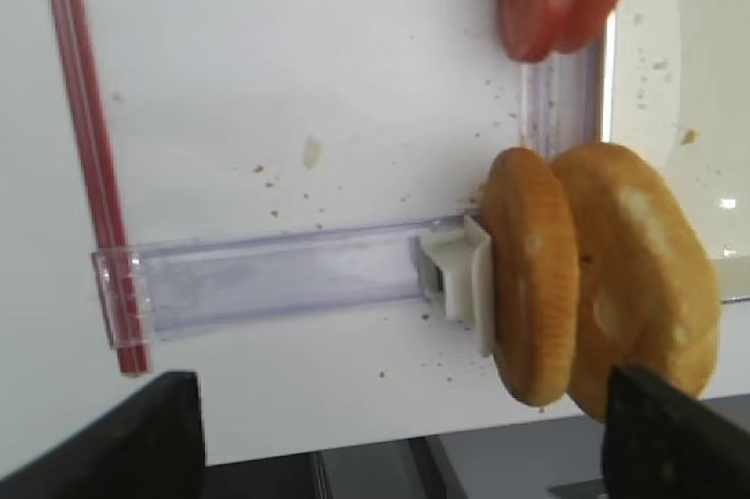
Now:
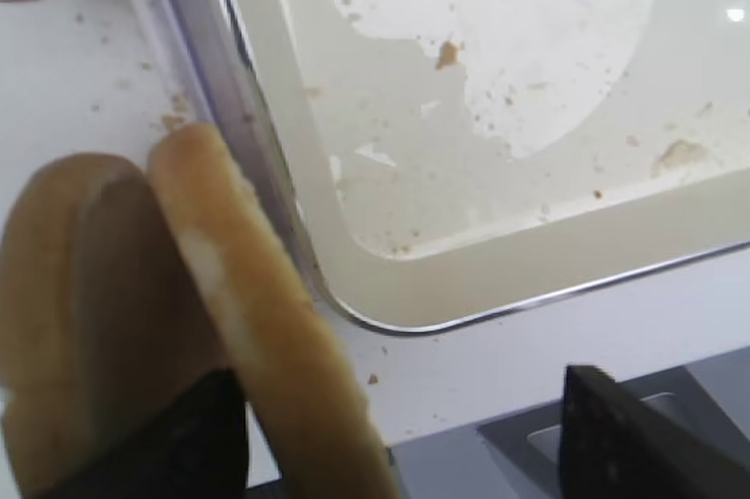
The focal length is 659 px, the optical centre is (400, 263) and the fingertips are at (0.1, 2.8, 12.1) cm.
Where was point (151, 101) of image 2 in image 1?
[508, 137]
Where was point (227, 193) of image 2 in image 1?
[649, 171]
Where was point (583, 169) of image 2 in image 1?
out of view
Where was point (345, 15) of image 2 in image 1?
[637, 105]
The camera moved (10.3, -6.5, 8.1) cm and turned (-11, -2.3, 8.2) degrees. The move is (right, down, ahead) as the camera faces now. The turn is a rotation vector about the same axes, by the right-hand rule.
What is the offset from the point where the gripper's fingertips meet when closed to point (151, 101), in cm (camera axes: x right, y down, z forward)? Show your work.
Same point in image 1: (508, 137)
Lens distortion: small
Without the rotation = (508, 137) rotated by (11, 2.3, -8.2) degrees = (513, -19)
Shift in x = 513 − 151 = 362 px
Pixels from centre = 513 − 400 = 113 px
Depth = (focal length × move right − pixels from centre × move ahead) ÷ shift = (659 × 10.3 − 113 × 8.1) ÷ 362 = (6787.7 − 915.3) ÷ 362 = 5872.4 ÷ 362 = 16.2 cm
Right of the camera = (x − centre x) × depth ÷ focal length = (151 − 400) × 16.2 ÷ 659 = -6.1 cm
Down from the camera = (y − centre y) × depth ÷ focal length = (101 − 263) × 16.2 ÷ 659 = -4.0 cm
Offset = (right, down, depth) − fingertips = (-6.1, -4.0, 16.2) − (0.1, 2.8, 12.1) = (-6.2, -6.8, 4.1) cm
Between the fingers? no
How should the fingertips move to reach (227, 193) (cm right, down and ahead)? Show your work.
Same point in image 1: (649, 171)
Lens distortion: small
Without the rotation = (649, 171) rotated by (11, 2.3, -8.2) degrees = (668, -5)
Shift in x = 668 − 227 = 441 px
Pixels from centre = 668 − 400 = 268 px
Depth = (focal length × move right − pixels from centre × move ahead) ÷ shift = (659 × 10.3 − 268 × 8.1) ÷ 441 = (6787.7 − 2170.8) ÷ 441 = 4616.9 ÷ 441 = 10.5 cm
Right of the camera = (x − centre x) × depth ÷ focal length = (227 − 400) × 10.5 ÷ 659 = -2.8 cm
Down from the camera = (y − centre y) × depth ÷ focal length = (193 − 263) × 10.5 ÷ 659 = -1.1 cm
Offset = (right, down, depth) − fingertips = (-2.8, -1.1, 10.5) − (0.1, 2.8, 12.1) = (-2.9, -3.9, -1.6) cm
Between the fingers? no
